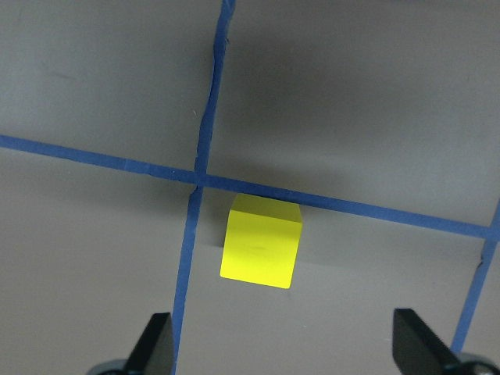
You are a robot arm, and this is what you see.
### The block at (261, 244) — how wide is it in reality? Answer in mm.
48 millimetres

